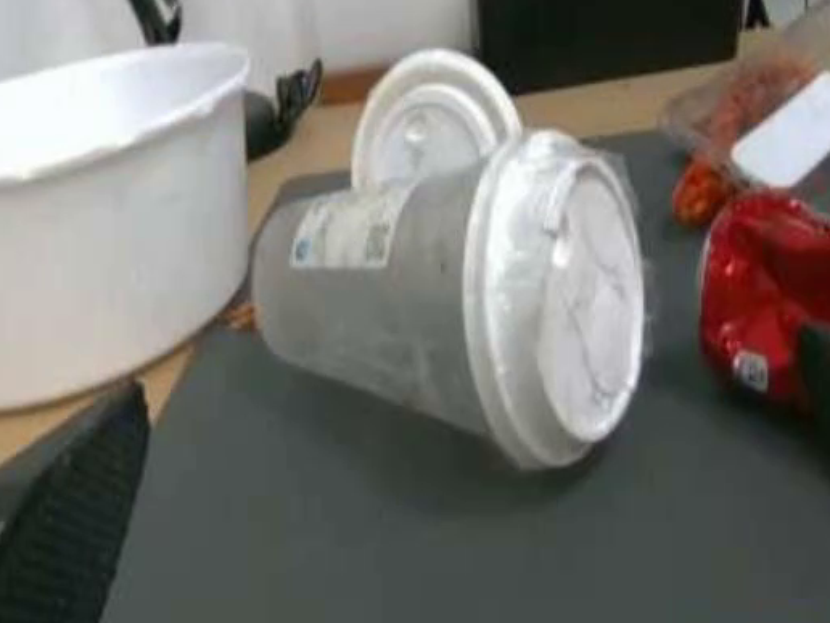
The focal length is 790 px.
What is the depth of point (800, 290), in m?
0.260
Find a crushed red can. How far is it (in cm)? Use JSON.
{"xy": [780, 268], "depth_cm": 26.4}
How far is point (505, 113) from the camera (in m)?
0.364
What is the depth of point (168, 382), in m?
0.369
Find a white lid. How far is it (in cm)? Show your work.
Pixel: (436, 115)
Endpoints: (359, 126), (509, 95)
Apparent size = sqrt((509 - 359)^2 + (126 - 95)^2) = 153 px
Real size: about 7.3 cm
Depth = focal length * real size / apparent size = 790 * 7.3 / 153 = 37.7 cm
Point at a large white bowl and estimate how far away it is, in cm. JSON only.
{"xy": [41, 227], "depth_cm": 32.7}
